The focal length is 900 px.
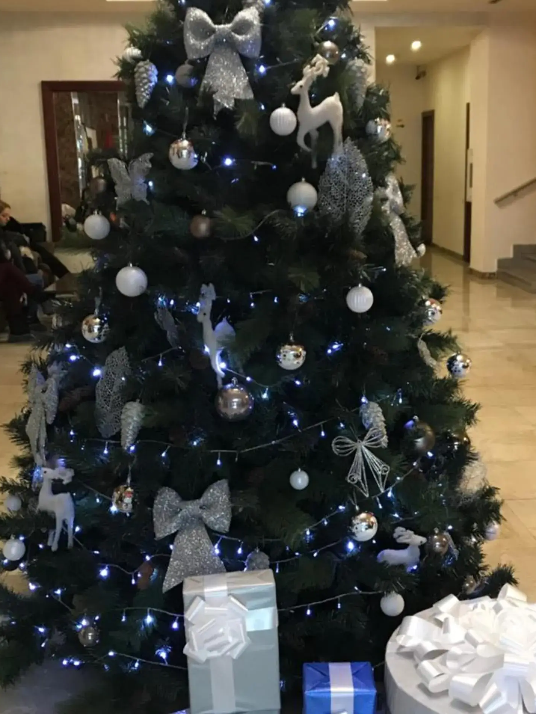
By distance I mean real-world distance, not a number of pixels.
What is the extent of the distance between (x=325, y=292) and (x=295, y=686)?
1.03m

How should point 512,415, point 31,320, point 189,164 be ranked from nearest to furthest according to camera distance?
point 189,164
point 512,415
point 31,320

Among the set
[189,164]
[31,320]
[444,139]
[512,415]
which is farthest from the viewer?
[444,139]

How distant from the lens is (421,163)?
14135 millimetres

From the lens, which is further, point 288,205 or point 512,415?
point 512,415

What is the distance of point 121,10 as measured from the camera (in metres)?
8.97

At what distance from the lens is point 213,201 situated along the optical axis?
6.90ft

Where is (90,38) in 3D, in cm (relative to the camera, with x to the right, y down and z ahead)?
(-185, -333, 942)

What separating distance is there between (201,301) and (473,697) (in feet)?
3.46

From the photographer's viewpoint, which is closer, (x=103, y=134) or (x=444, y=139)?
(x=103, y=134)

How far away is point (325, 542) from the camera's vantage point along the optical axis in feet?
7.48

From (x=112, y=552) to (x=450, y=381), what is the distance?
100 centimetres

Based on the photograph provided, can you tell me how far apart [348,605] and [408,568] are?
0.67 ft

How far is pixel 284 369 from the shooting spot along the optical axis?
212cm

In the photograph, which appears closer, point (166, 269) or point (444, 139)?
point (166, 269)

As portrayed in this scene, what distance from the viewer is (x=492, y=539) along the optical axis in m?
2.69

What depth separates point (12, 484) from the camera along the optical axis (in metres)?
2.69

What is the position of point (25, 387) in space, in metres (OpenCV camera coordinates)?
(-0.69, 0.09, 2.56)

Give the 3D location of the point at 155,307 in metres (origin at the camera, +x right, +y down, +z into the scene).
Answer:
(-0.28, -0.12, 2.20)

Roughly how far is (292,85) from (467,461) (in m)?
1.13

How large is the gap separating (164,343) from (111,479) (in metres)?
0.38

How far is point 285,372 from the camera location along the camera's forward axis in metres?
2.14

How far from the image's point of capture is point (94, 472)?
2313mm
